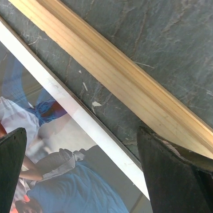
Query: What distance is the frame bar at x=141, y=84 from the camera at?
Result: 13.9 centimeters, roughly.
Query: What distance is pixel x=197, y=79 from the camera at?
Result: 12.8 centimeters, roughly.
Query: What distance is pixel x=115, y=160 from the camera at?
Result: 17.0 centimeters, roughly.
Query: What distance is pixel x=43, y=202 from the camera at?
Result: 23.8 centimeters, roughly.
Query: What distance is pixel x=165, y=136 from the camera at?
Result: 14.2 centimeters, roughly.
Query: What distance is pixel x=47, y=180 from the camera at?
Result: 21.9 centimeters, roughly.
